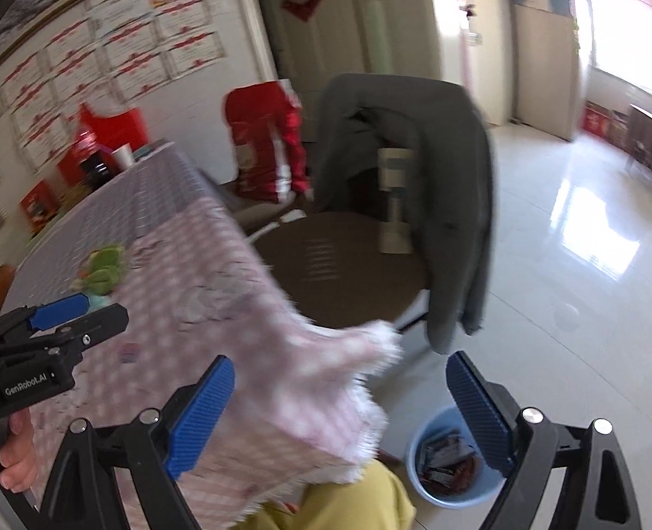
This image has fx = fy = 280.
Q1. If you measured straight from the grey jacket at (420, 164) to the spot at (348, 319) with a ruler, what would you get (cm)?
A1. 32.8 centimetres

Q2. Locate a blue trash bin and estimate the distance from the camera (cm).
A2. (447, 467), 56.3 centimetres

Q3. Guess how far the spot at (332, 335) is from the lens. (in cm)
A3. 22.1 centimetres

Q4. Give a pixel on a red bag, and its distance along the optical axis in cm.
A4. (265, 141), 87.3 centimetres

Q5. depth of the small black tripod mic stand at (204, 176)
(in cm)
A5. No small black tripod mic stand in view, so I can't say.

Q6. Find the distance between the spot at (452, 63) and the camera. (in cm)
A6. 142.1 centimetres

